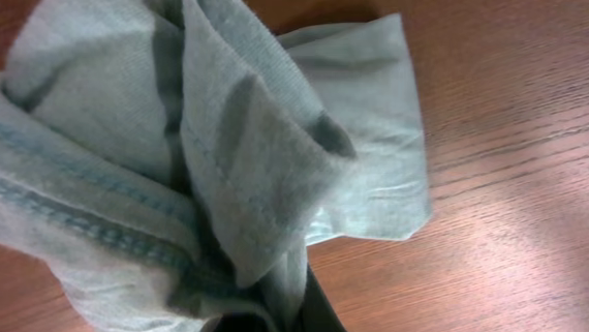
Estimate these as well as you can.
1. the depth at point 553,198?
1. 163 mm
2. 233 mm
2.
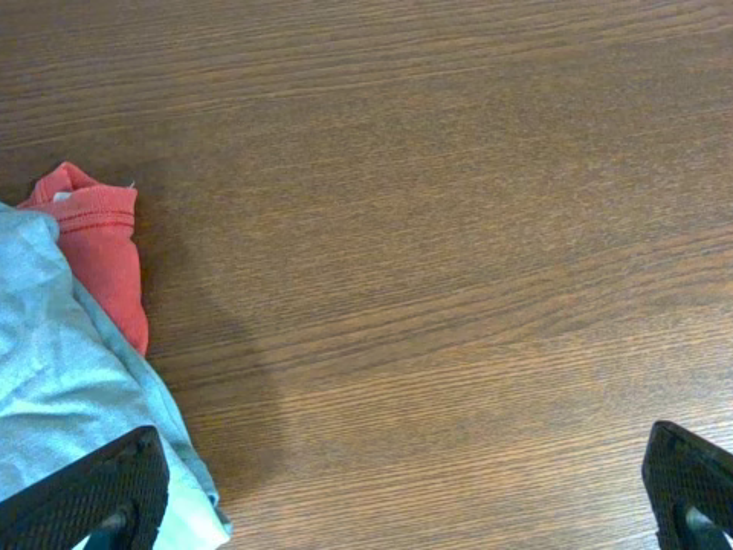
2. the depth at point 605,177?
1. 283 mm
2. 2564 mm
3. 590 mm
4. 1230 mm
1.
